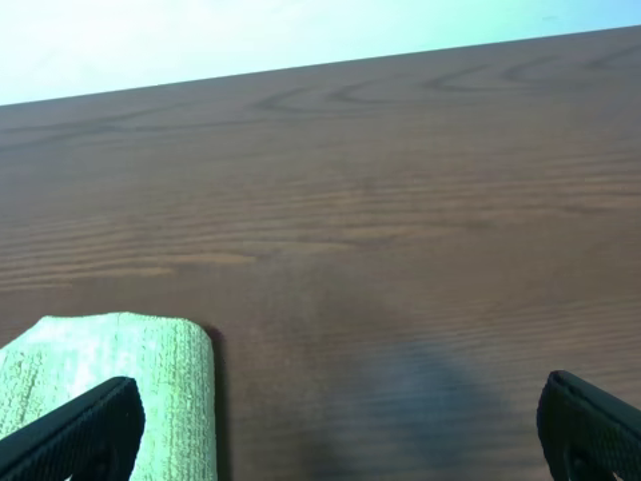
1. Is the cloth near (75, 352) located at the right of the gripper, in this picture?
Nope
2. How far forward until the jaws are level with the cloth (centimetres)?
11.2 cm
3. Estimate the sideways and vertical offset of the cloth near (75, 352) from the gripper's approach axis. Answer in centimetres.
13.9 cm to the left, 8.4 cm down
